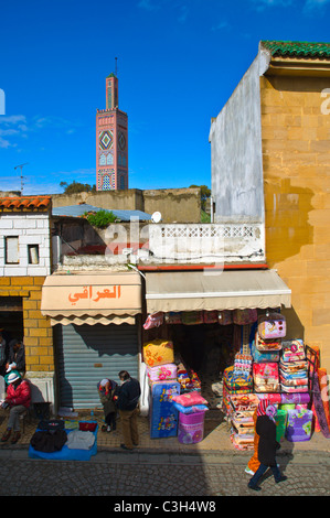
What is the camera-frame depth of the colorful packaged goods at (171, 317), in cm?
833.6
